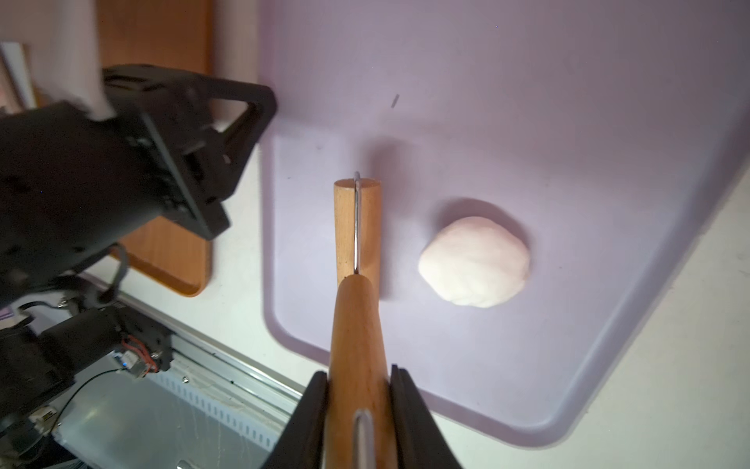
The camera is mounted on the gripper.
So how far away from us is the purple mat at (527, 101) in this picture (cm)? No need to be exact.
About 15 cm
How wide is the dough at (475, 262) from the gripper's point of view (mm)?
About 63 mm
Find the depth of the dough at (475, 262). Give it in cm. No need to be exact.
About 17 cm
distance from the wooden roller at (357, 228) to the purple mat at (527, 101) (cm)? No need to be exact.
About 12 cm
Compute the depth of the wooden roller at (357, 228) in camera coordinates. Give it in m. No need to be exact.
About 0.15 m
